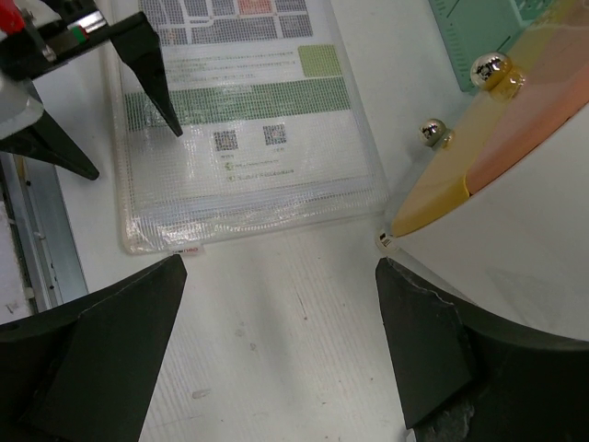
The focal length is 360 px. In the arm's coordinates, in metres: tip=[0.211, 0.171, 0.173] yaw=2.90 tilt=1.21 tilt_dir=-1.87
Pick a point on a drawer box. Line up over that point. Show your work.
Drawer box: pixel (515, 221)
Where the gripper would land: (258, 305)
Gap right in the image ~ 0.096 m
Gap up in the image ~ 0.019 m
Image right, in the arm's axes = (cos(yaw), sin(yaw)) = (cos(2.90), sin(2.90)) = (-0.971, 0.239)
Image up, in the arm's axes = (-sin(yaw), cos(yaw)) = (-0.239, -0.971)
Move = gap right * image right + gap up * image up = 0.096 * (-0.971, 0.239) + 0.019 * (-0.239, -0.971) = (-0.098, 0.004) m
Target = tip + move = (0.211, 0.171) + (-0.098, 0.004) = (0.113, 0.175) m
Length of the move = sqrt((-0.098)**2 + 0.004**2) = 0.098 m
Lined up before the move (within 0.02 m)? 0.098 >= 0.02, so no
